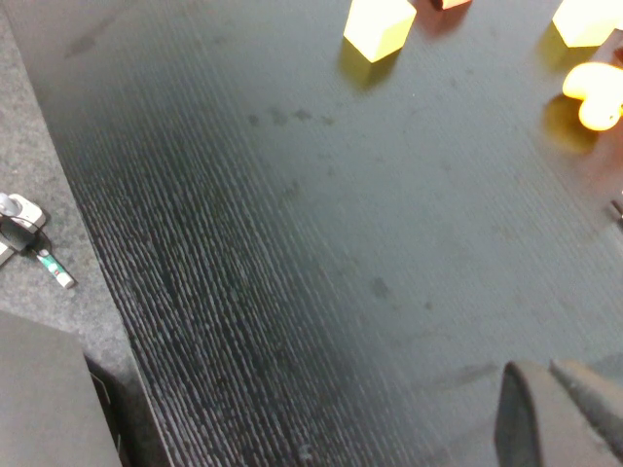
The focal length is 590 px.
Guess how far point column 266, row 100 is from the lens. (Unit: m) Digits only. 0.434
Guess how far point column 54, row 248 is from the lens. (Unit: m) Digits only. 1.206
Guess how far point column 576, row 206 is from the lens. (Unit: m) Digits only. 0.440
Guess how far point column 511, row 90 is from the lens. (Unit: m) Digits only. 0.483
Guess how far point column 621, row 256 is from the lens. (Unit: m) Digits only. 0.426
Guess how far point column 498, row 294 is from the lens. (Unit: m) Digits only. 0.393
